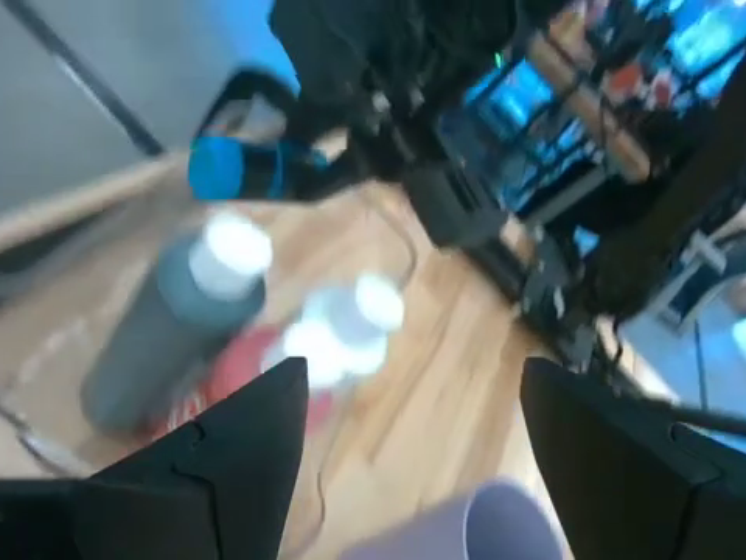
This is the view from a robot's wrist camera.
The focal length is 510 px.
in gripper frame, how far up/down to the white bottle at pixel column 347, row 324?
The gripper should go 4.0 cm down.
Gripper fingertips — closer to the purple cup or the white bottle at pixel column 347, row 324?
Closest is the white bottle.
